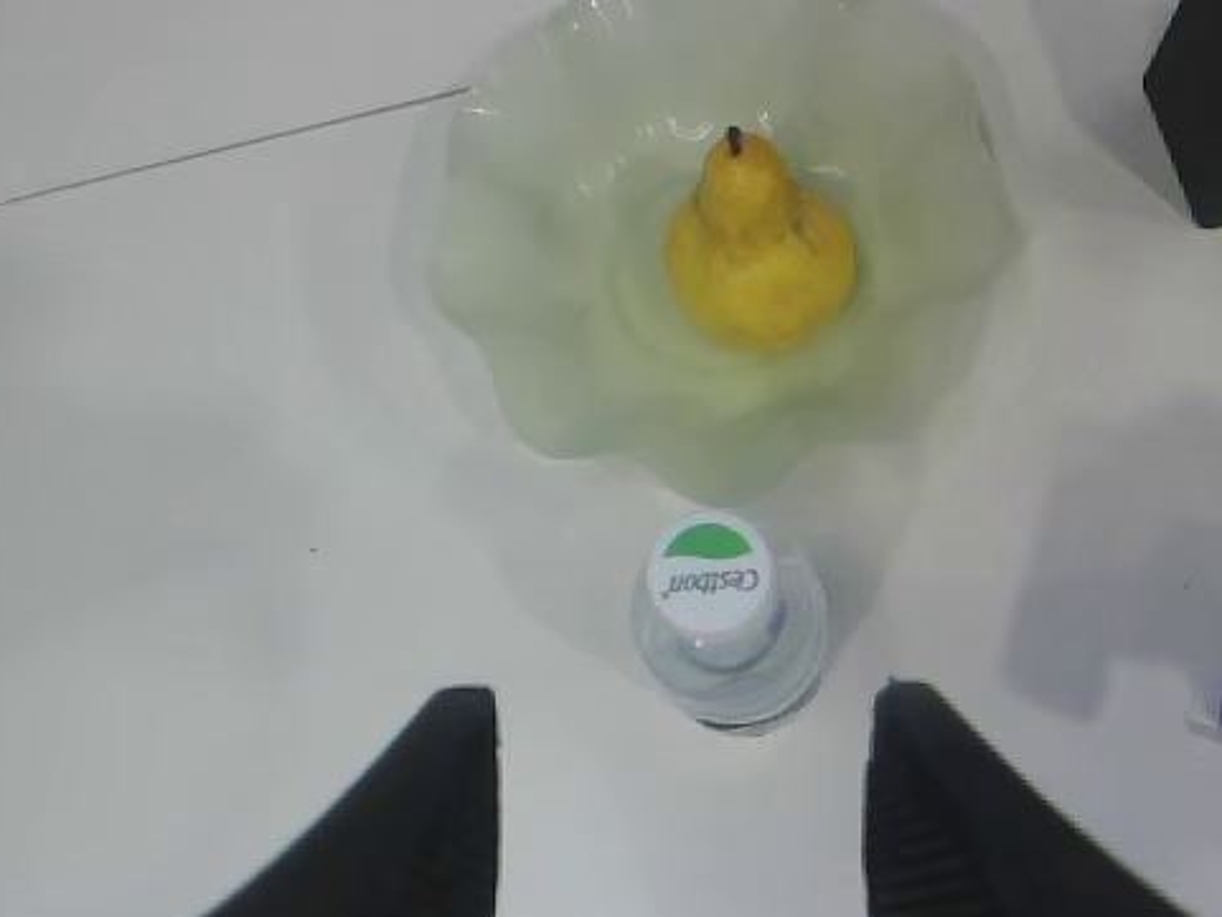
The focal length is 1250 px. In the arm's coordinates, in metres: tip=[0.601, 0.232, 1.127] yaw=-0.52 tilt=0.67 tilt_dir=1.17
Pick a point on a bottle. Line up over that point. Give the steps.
Bottle: pixel (725, 608)
Where the gripper would land: (752, 816)
Gap right in the picture ~ -0.002 m
Gap up in the picture ~ 0.046 m
Picture right, in the arm's axes = (cos(yaw), sin(yaw)) = (cos(-0.52), sin(-0.52)) = (0.868, -0.497)
Picture up, in the arm's axes = (-sin(yaw), cos(yaw)) = (0.497, 0.868)
Move = gap right * picture right + gap up * picture up = -0.002 * (0.868, -0.497) + 0.046 * (0.497, 0.868) = (0.021, 0.041) m
Target = tip + move = (0.601, 0.232) + (0.021, 0.041) = (0.622, 0.273) m
Length of the move = sqrt(0.021**2 + 0.041**2) = 0.046 m
Lined up before moving (within 0.02 m)? 0.046 >= 0.02, so no
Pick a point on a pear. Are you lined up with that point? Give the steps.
Pear: pixel (760, 252)
Where the gripper would land: (752, 816)
Gap right in the picture ~ 0.007 m
Gap up in the picture ~ 0.193 m
Picture right, in the arm's axes = (cos(yaw), sin(yaw)) = (cos(-0.52), sin(-0.52)) = (0.868, -0.497)
Picture up, in the arm's axes = (-sin(yaw), cos(yaw)) = (0.497, 0.868)
Move = gap right * picture right + gap up * picture up = 0.007 * (0.868, -0.497) + 0.193 * (0.497, 0.868) = (0.102, 0.164) m
Target = tip + move = (0.601, 0.232) + (0.102, 0.164) = (0.703, 0.396) m
Length of the move = sqrt(0.102**2 + 0.164**2) = 0.193 m
Lined up (within 0.02 m)? 0.193 >= 0.02, so no
